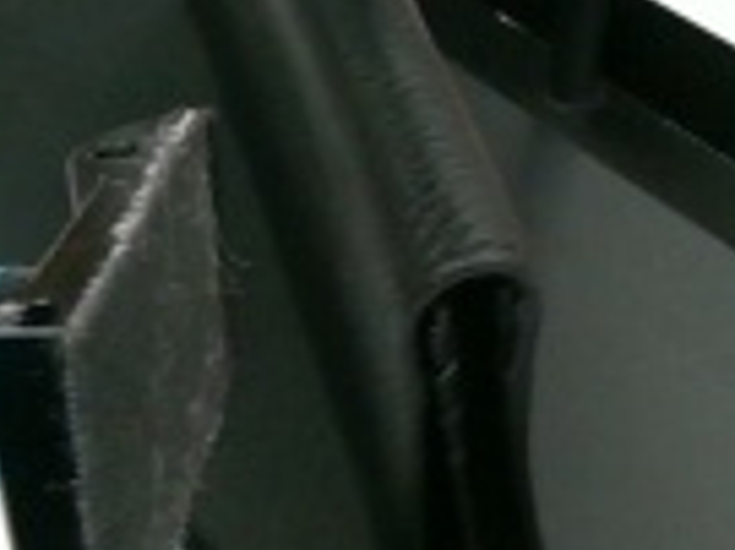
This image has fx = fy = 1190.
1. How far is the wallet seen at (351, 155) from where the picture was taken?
15.0 cm
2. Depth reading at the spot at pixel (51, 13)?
31.2 cm
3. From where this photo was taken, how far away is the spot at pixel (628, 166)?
26.8 cm
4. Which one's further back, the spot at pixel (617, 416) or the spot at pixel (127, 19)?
The spot at pixel (127, 19)
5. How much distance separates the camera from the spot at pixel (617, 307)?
24.3 cm
